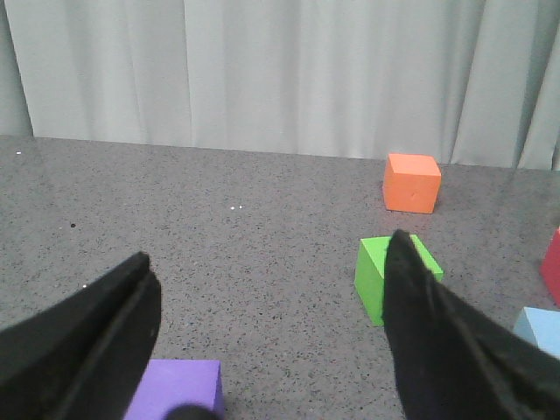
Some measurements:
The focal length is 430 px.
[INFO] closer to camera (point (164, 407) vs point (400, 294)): point (400, 294)
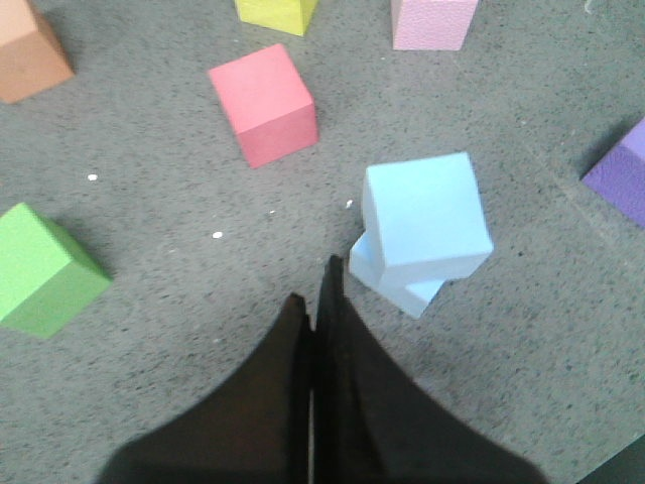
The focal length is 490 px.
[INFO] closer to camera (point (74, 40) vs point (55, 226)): point (55, 226)
